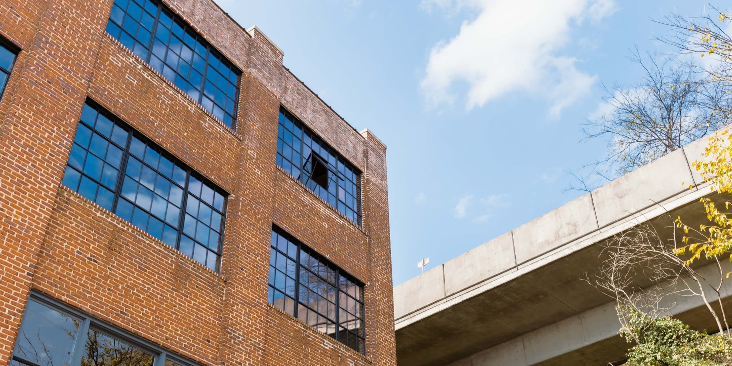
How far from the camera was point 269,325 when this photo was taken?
13688 millimetres

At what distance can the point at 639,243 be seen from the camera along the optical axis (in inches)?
666

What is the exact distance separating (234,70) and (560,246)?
9.99 metres

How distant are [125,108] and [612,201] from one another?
12.6 m

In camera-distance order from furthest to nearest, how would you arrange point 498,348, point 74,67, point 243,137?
point 498,348
point 243,137
point 74,67

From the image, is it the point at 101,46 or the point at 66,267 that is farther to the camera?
the point at 101,46

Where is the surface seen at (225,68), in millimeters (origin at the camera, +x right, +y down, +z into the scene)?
(-3360, -2729, 15938)

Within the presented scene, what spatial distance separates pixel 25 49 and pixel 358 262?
31.3 feet

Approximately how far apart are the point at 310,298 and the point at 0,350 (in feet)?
24.3

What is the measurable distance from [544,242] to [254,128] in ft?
29.3

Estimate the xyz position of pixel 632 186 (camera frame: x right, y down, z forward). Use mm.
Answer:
(7118, 93, 17750)

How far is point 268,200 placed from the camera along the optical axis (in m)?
15.0

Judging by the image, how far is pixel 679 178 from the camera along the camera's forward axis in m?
16.8

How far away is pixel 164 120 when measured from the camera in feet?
43.8

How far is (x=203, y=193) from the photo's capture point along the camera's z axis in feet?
45.1

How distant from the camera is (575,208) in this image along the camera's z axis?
1873 cm

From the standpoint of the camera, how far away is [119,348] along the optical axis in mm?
10602

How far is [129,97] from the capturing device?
1276 centimetres

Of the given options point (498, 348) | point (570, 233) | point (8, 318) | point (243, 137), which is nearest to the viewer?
point (8, 318)

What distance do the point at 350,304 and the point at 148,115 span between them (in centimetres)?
693

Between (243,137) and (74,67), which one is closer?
(74,67)

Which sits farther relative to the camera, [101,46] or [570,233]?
[570,233]

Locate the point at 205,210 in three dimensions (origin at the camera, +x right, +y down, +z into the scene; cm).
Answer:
(-328, 56, 1361)
